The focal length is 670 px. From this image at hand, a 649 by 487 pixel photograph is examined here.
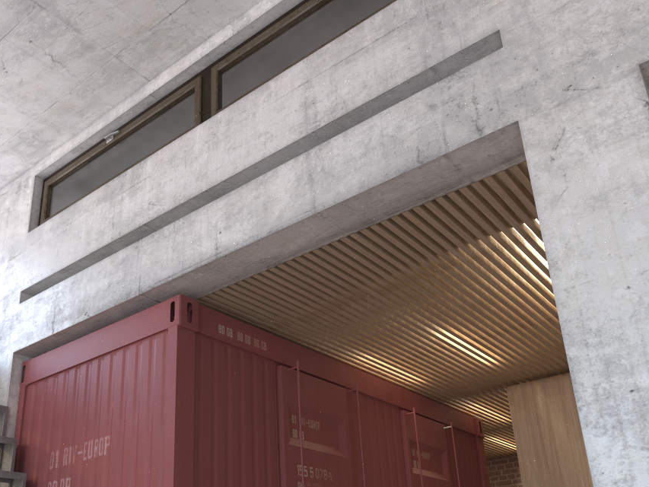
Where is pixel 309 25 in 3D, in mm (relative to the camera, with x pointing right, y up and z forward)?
(-104, 1423, 4653)

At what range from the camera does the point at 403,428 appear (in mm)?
6377

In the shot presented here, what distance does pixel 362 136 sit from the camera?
382 cm

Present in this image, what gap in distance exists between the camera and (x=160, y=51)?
5.24 meters

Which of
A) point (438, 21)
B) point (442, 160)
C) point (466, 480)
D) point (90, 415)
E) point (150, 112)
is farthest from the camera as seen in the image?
point (466, 480)

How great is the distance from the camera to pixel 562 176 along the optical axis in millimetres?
2985

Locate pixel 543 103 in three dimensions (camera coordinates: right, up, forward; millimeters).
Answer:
(997, 629, 3187)

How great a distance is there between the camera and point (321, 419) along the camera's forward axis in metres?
5.32

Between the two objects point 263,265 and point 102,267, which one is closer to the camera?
point 263,265

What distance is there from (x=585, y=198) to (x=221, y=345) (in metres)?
2.72

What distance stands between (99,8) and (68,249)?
5.94 ft

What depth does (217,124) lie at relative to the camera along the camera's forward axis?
4712 millimetres

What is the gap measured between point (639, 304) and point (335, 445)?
333 cm

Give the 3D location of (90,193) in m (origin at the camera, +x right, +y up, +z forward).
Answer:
(-1.95, 0.41, 5.62)

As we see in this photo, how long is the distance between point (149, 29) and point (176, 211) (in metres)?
1.37

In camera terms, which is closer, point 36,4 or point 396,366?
point 36,4

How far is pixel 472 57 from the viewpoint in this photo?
12.0 feet

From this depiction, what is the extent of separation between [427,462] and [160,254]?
11.9ft

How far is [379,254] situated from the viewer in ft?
14.1

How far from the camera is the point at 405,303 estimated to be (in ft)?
16.3

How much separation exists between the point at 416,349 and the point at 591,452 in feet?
11.2

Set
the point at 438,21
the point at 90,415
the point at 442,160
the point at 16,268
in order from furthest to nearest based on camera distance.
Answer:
the point at 16,268
the point at 90,415
the point at 438,21
the point at 442,160

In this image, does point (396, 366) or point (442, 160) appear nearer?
point (442, 160)
